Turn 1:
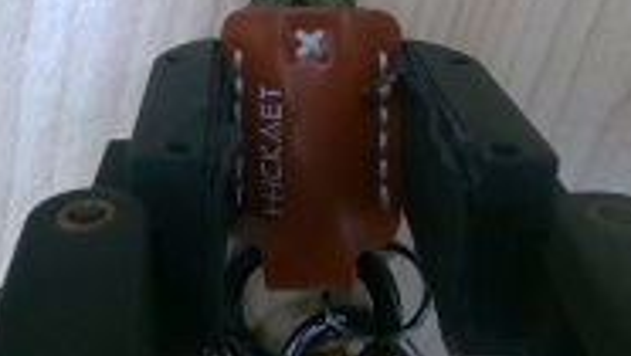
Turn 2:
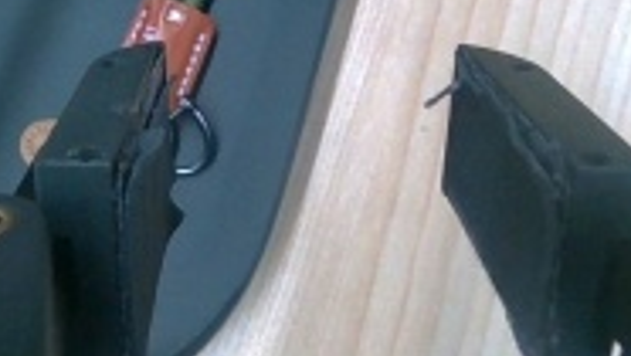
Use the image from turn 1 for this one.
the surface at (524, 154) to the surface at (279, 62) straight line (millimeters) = 31
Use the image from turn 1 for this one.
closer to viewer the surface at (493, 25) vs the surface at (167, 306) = surface at (167, 306)
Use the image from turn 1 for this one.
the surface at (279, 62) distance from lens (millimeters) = 89
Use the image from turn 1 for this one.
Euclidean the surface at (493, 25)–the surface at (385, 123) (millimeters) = 30
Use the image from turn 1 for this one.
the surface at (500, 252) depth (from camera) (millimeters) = 81
